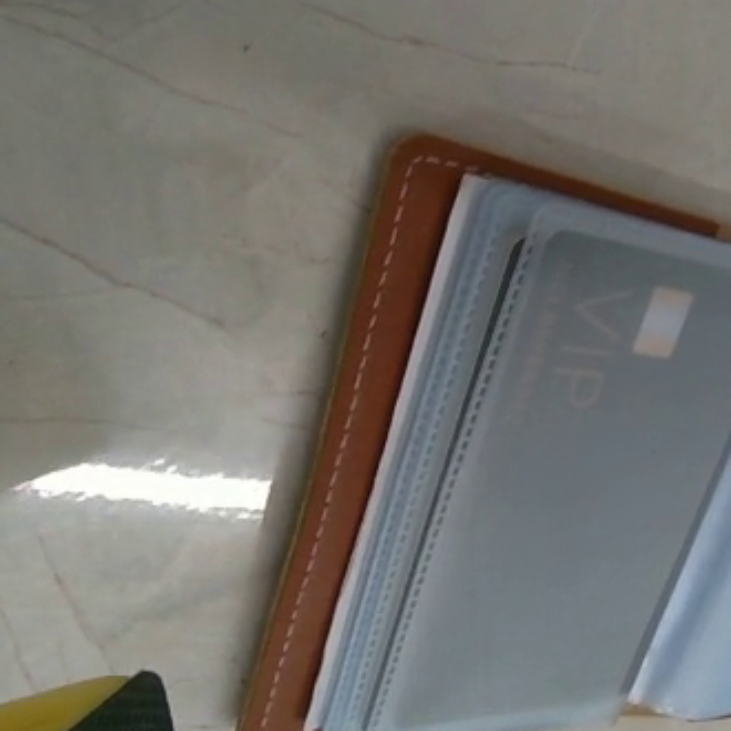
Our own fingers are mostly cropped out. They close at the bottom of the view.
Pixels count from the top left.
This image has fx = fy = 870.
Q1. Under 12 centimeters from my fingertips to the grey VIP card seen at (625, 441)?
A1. Yes.

